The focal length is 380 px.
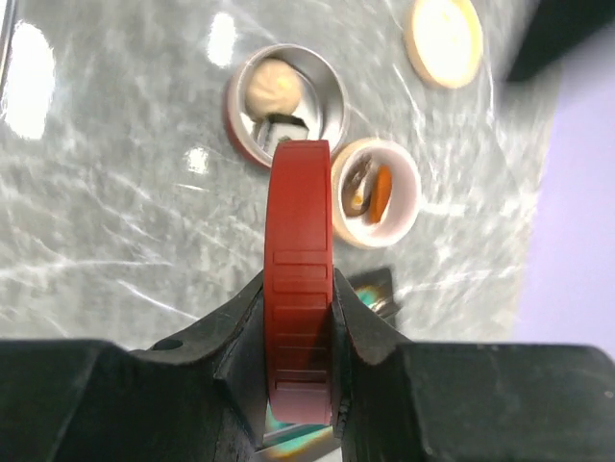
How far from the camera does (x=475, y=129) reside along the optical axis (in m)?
0.539

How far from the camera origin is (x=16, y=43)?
0.966 feet

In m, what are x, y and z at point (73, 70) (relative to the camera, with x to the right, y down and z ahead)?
(-0.201, -0.132, 0.313)

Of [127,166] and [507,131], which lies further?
[507,131]

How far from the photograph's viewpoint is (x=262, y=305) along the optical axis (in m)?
0.110

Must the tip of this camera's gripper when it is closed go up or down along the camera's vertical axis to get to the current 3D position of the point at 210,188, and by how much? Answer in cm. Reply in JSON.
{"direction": "up", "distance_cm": 5.9}

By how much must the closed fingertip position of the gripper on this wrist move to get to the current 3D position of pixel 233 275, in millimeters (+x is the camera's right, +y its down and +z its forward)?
(-80, 30, 245)

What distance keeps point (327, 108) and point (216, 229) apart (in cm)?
17.0

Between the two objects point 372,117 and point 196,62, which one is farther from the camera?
point 372,117

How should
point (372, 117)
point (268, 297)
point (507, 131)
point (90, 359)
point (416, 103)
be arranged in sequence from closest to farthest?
point (90, 359)
point (268, 297)
point (372, 117)
point (416, 103)
point (507, 131)

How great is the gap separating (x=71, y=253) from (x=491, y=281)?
558 mm

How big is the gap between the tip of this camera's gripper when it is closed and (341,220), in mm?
241

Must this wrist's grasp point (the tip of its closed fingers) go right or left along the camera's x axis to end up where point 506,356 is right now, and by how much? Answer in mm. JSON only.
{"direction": "right", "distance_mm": 22}

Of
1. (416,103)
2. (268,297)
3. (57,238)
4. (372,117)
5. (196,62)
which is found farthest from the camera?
(416,103)

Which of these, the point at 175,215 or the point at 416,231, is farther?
the point at 416,231

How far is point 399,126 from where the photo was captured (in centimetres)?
47.6

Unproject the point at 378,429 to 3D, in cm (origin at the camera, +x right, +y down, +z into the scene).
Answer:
(0.8, 2.5, 4.8)

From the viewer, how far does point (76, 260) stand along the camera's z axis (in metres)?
0.327

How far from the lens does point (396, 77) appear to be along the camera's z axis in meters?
0.466

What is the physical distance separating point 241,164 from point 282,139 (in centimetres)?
5.5

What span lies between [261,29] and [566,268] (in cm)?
55.3

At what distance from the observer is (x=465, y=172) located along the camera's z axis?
0.538m

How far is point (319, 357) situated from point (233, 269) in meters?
0.295

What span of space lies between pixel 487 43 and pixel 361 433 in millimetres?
608

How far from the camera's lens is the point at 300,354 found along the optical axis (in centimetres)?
11.2

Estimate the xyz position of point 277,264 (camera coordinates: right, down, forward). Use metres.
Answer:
(-0.011, 0.010, 0.113)

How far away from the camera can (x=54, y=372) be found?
32 mm
